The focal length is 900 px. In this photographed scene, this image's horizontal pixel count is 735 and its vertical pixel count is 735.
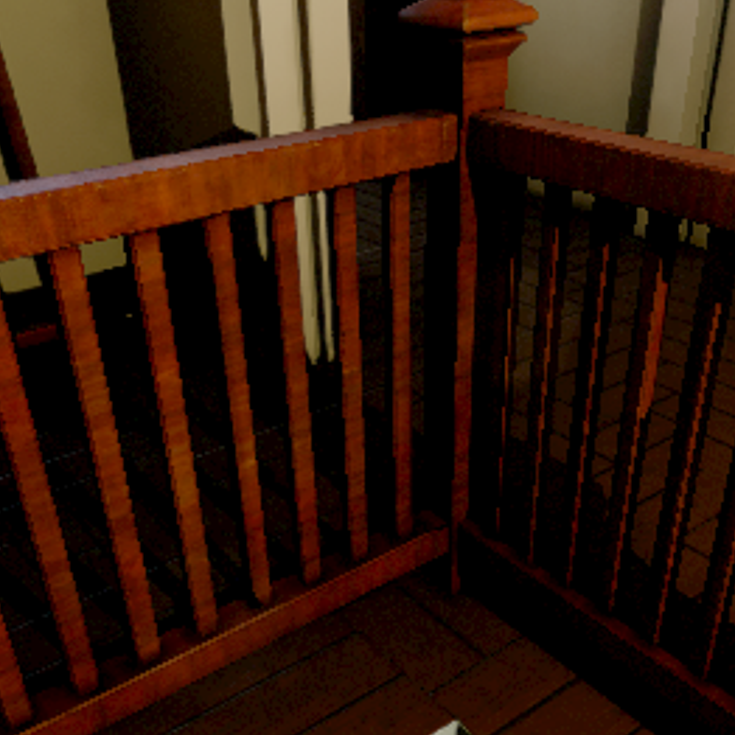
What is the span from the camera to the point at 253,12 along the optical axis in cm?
231

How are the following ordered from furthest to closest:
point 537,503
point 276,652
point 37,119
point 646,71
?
point 646,71
point 37,119
point 276,652
point 537,503

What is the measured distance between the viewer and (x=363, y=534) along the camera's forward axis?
1.60 meters

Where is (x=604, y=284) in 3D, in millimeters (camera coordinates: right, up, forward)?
(338, 111, 1285)

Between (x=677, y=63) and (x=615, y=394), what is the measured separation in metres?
1.52

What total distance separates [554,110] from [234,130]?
2.15 meters

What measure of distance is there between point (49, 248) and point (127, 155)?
201 centimetres

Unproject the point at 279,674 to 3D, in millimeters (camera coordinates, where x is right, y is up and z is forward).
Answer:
(-160, -570, 1605)

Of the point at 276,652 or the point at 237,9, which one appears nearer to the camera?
the point at 276,652

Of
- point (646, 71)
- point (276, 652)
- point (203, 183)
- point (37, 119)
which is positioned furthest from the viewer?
point (646, 71)

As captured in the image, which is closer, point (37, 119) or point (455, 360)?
point (455, 360)

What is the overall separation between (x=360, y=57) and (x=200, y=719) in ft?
11.8

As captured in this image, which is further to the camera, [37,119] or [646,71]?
[646,71]

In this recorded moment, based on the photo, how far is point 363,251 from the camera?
3704 millimetres

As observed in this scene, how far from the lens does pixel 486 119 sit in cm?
136

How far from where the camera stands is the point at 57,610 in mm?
1266

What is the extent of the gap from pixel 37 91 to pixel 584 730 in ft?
7.67

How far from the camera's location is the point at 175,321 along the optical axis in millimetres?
3108

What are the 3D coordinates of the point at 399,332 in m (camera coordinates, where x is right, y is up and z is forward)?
(0.06, 0.05, 1.49)

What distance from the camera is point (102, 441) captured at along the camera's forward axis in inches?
48.1

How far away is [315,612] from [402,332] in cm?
52

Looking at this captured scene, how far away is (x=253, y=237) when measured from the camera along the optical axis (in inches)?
99.8

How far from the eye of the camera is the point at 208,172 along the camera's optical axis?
117 centimetres
